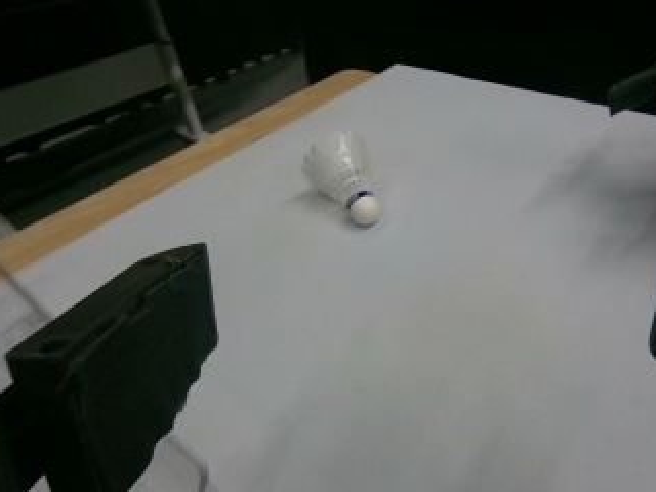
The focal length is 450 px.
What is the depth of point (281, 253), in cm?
35.3
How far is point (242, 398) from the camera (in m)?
0.259
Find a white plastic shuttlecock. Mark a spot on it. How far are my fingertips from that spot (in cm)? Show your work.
Where the fingertips would meet: at (432, 271), depth ≈ 11.2 cm
White plastic shuttlecock: at (335, 169), depth ≈ 37.8 cm
Forward = object depth - fingertip depth = 37.8 - 11.2 = 26.6 cm
Right of the fingertips ≈ -5.7 cm
Down from the fingertips ≈ -7.2 cm
Total distance = sqrt(forward^2 + right^2 + down^2) = sqrt(26.6^2 + (-5.7)^2 + (-7.2)^2) = 28.1 cm
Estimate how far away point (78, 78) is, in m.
1.456
